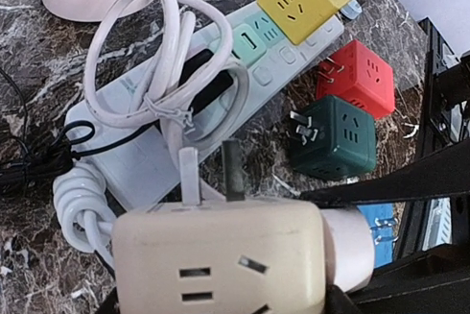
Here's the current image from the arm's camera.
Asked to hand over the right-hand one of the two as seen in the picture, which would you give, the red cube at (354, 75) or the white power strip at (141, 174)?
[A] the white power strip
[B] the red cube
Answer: [B] the red cube
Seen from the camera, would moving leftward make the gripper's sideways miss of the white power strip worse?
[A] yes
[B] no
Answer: [B] no
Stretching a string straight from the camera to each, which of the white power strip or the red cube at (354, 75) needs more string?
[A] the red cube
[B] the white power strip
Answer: [A] the red cube
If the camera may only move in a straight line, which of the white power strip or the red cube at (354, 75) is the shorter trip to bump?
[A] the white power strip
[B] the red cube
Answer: [A] the white power strip
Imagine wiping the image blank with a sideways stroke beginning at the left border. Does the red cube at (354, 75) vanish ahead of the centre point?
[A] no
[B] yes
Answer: [A] no
